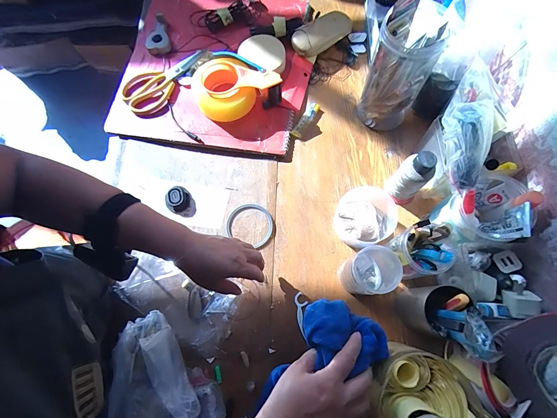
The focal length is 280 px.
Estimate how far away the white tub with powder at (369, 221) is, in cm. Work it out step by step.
Opposite edges: (333, 218), (398, 218)
True size ≈ 11.5 cm
Size in the image = 398 - 333 = 65 px
Distance from the camera = focal length · true size / size in the image = 280 · 11.5 / 65 = 49.5 cm
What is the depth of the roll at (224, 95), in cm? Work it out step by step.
Opposite edges: (191, 90), (256, 90)
True size ≈ 13.0 cm
Size in the image = 256 - 191 = 65 px
Distance from the camera = focal length · true size / size in the image = 280 · 13.0 / 65 = 56.0 cm
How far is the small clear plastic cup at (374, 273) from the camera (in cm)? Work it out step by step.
Opposite edges: (337, 272), (403, 271)
True size ≈ 10.1 cm
Size in the image = √((403 - 337)² + (272 - 271)²) = 66 px
Distance from the camera = focal length · true size / size in the image = 280 · 10.1 / 66 = 42.8 cm
